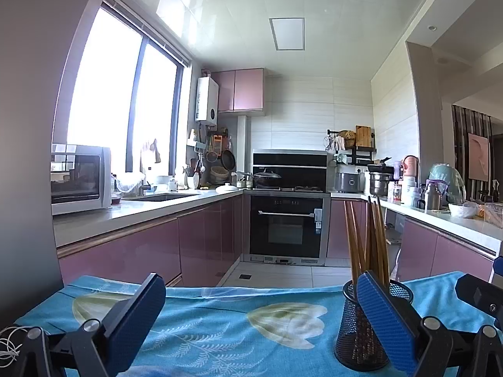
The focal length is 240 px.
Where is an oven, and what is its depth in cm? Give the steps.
Location: (289, 224)
Edges: (249, 225), (327, 230)
Apparent size = √((327 - 249)² + (230 - 225)²) = 78 px
Physical size ≈ 82.9 cm
Depth = focal length · physical size / apparent size = 240 · 82.9 / 78 = 255.1 cm
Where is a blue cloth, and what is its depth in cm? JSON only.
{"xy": [233, 372], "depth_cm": 23.3}
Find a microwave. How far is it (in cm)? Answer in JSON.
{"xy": [80, 172], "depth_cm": 68.2}
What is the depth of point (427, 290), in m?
0.405
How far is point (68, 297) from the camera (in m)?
0.315
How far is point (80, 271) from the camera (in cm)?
52.0
